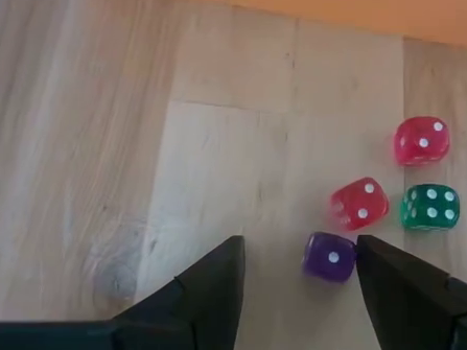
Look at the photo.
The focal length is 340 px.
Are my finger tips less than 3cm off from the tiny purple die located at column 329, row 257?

yes

